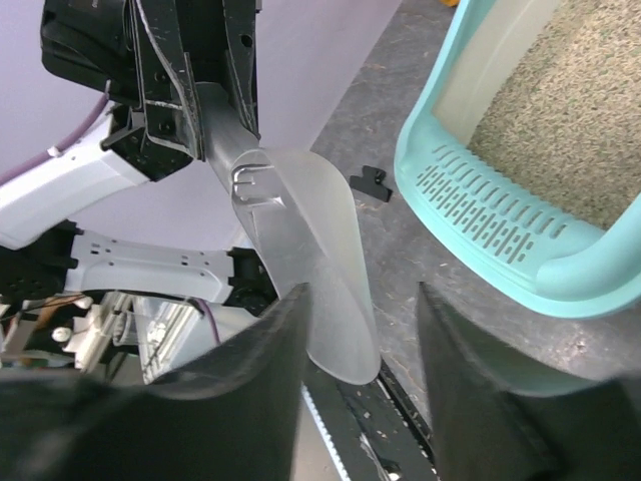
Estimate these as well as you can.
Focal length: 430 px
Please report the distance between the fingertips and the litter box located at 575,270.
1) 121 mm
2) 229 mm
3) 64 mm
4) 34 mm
2) 229 mm
